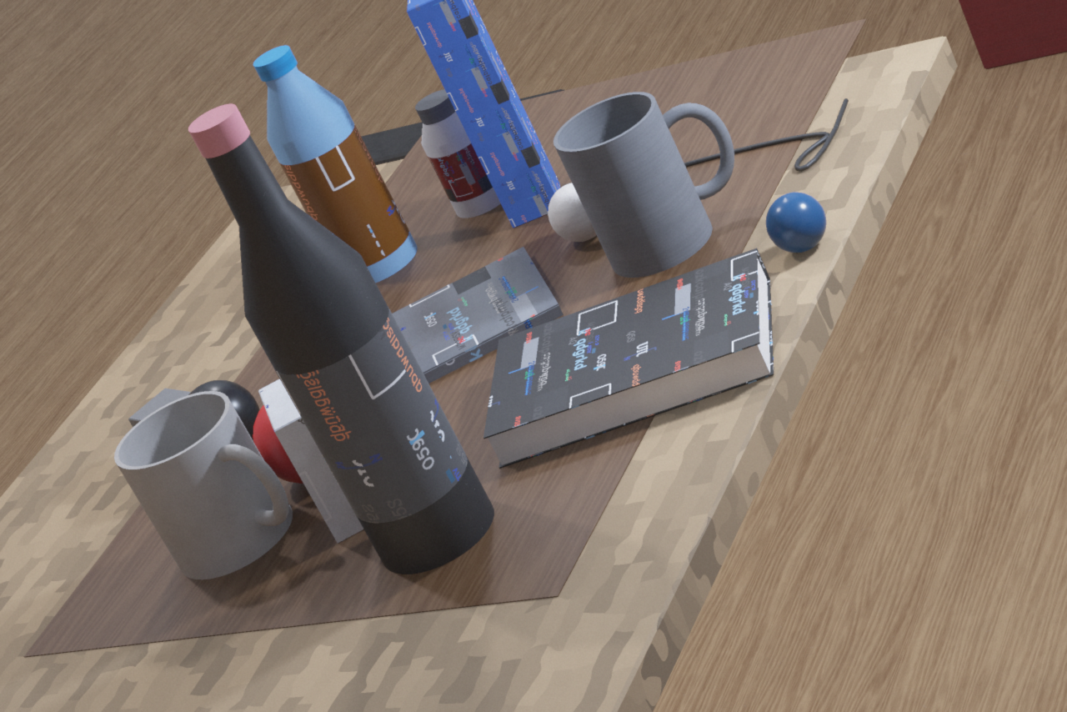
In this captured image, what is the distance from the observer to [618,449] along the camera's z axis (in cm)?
149.7

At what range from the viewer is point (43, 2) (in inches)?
269.59

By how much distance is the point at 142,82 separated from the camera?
19.011 feet

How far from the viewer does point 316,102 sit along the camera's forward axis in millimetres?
1817

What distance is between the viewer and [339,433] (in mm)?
1428

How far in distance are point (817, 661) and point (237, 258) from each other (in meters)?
1.023

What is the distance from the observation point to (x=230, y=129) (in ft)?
4.474

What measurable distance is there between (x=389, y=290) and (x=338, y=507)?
34.2cm

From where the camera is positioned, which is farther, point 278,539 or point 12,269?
point 12,269

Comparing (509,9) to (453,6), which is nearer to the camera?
(453,6)

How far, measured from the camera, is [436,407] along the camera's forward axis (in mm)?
1456

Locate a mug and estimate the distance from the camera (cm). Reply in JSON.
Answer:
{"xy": [204, 485], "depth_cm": 154.6}

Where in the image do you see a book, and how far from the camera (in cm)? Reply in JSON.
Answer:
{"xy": [631, 358], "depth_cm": 153.5}

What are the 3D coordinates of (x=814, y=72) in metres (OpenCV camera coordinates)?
(0.212, -0.214, 1.855)

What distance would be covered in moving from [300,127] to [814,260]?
429mm

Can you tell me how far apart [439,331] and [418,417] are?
294mm

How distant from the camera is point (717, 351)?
1496mm

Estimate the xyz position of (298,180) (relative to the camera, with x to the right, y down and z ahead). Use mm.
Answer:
(-176, -132, 1836)

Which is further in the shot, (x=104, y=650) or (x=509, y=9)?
(x=509, y=9)
